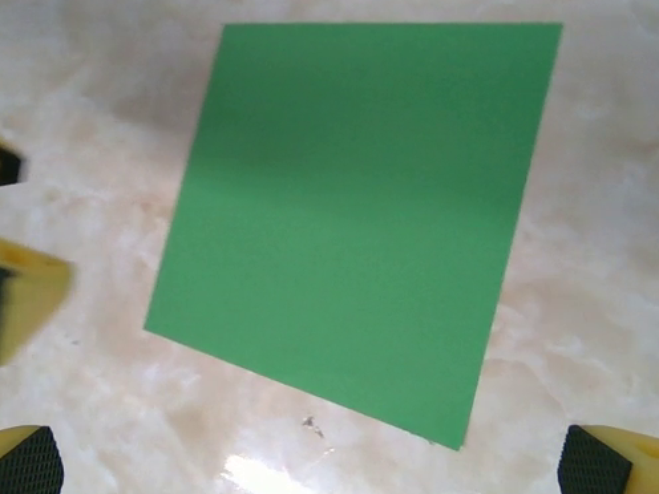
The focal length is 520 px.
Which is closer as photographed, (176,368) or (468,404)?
(468,404)

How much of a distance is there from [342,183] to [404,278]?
0.198 ft

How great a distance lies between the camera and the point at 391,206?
0.855 feet

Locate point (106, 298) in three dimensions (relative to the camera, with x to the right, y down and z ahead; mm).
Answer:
(-144, 33, 332)

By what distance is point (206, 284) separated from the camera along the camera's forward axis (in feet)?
0.985

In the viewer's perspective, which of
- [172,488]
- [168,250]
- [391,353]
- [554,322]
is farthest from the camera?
[168,250]

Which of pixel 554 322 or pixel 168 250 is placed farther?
pixel 168 250

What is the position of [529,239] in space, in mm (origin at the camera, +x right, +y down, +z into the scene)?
(87, -3, 231)

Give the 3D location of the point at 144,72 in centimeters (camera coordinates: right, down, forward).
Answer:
(-12.6, -11.9, 35.0)

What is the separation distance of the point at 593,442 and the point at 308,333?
192 millimetres

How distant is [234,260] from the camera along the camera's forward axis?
295 millimetres

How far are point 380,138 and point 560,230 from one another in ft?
0.317

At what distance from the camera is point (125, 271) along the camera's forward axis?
0.329 metres

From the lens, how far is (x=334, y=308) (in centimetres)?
26.5

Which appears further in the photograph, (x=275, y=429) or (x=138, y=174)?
(x=138, y=174)

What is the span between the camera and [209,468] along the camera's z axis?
28.0cm

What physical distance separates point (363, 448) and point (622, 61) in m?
0.207

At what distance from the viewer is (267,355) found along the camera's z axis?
276 millimetres

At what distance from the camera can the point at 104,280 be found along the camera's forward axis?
0.336 metres

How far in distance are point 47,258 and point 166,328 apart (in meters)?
0.137

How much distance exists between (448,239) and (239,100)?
0.500 ft

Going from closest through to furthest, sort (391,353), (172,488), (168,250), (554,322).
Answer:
(554,322), (391,353), (172,488), (168,250)

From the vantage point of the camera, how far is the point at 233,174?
1.000 ft
